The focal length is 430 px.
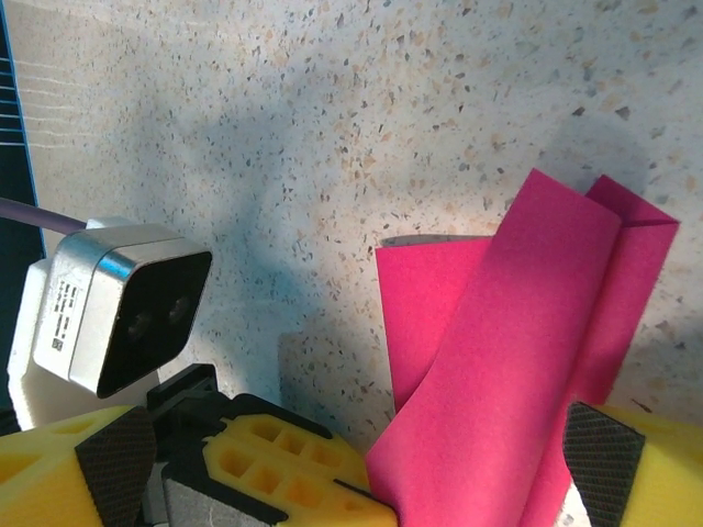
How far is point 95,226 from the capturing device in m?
0.131

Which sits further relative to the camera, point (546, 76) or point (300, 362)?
point (300, 362)

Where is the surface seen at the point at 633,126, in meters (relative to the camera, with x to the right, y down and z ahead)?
(0.056, -0.028, 0.085)

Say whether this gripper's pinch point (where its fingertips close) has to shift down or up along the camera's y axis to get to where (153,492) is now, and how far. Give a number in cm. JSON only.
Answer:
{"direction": "down", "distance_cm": 3.1}

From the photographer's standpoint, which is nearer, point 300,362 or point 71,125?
point 300,362

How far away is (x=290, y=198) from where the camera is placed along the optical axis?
0.550ft

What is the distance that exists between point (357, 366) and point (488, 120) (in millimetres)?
92

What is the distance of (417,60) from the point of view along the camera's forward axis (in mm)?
118

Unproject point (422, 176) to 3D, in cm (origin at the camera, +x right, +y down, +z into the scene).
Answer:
(2.0, -2.6, 12.2)

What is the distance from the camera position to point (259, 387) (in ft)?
0.677

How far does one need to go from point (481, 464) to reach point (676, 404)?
0.147ft

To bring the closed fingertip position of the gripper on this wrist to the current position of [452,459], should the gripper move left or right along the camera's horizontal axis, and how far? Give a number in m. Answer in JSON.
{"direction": "right", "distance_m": 0.025}

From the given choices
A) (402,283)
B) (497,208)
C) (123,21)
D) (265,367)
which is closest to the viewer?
(497,208)

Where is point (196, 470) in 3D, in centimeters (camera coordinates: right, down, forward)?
(-4.5, 5.9, 12.3)

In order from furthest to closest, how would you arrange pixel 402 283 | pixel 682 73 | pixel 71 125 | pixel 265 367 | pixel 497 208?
pixel 71 125
pixel 265 367
pixel 402 283
pixel 497 208
pixel 682 73

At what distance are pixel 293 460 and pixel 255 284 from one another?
0.082 m

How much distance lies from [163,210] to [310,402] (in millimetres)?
155

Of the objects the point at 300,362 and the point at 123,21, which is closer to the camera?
the point at 300,362

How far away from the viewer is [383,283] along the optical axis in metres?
0.137

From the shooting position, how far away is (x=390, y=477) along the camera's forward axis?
0.130 meters

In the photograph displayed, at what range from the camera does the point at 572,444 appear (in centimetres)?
9.1

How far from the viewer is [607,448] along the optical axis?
0.079m

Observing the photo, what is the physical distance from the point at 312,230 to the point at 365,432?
77 mm

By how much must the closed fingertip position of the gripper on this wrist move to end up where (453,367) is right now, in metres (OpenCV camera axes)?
(0.024, -0.009, 0.017)

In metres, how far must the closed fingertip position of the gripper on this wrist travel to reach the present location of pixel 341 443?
0.075

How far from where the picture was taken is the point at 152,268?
0.399 feet

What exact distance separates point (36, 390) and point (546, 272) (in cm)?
15.6
